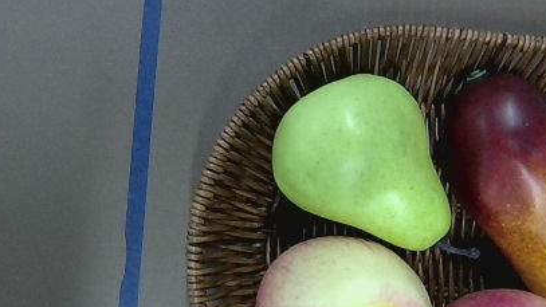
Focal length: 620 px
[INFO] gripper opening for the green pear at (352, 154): 70 mm
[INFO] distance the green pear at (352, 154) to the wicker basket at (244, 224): 75 mm
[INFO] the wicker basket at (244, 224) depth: 321 mm
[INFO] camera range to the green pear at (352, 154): 277 mm
